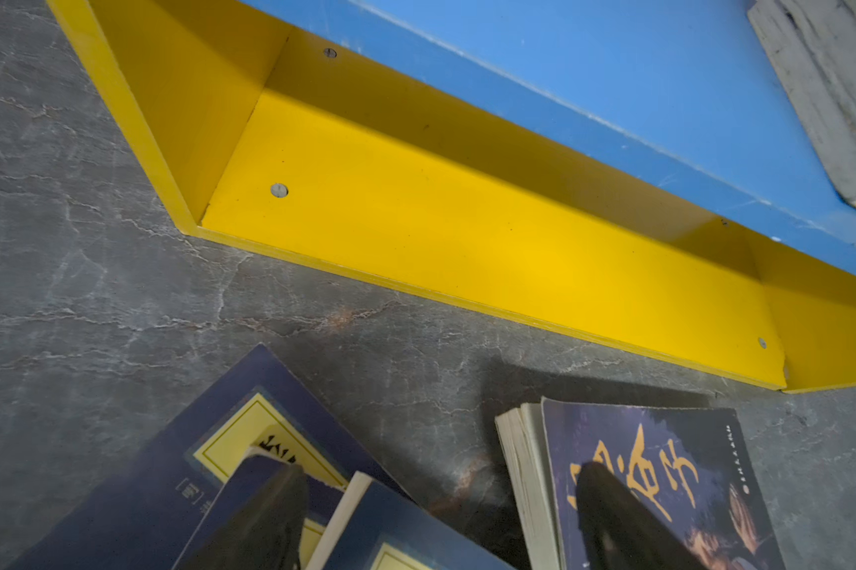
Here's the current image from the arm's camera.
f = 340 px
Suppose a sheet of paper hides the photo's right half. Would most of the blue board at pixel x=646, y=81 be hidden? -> yes
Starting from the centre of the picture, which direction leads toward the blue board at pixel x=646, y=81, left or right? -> right
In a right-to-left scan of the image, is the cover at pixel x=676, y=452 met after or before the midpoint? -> before
